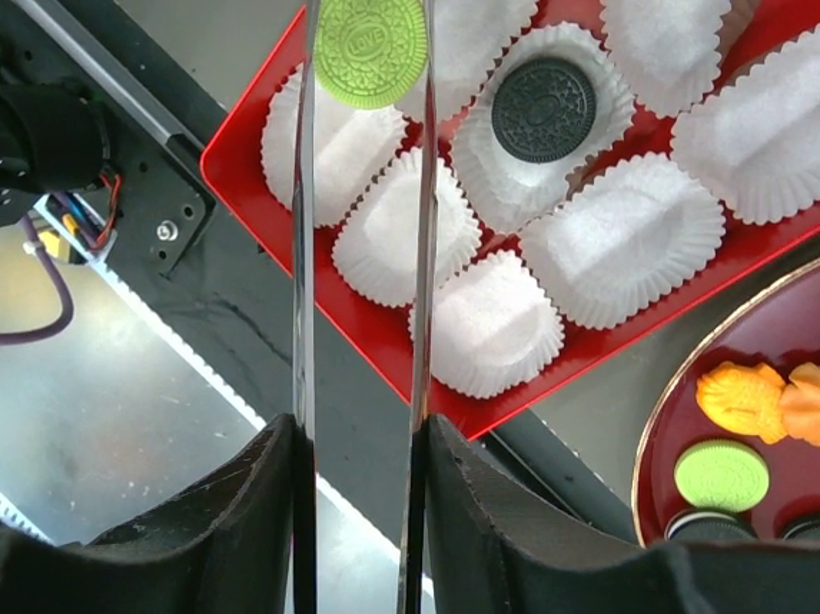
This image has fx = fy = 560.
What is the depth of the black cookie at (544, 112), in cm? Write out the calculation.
Actual size ~ 4.5 cm
Endpoints: (518, 66), (568, 153)
Size in the image = sqrt((568 - 518)**2 + (153 - 66)**2) = 100 px
Distance from the camera = focal length * actual size / size in the image = 560 * 4.5 / 100 = 25.2 cm
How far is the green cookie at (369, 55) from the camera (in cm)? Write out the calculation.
Actual size ~ 3.8 cm
Endpoints: (314, 55), (425, 55)
Size in the image = 425 - 314 = 111 px
Distance from the camera = focal length * actual size / size in the image = 560 * 3.8 / 111 = 19.2 cm
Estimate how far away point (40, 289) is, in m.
0.45
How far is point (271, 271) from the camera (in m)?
0.36
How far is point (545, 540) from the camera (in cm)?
7.2
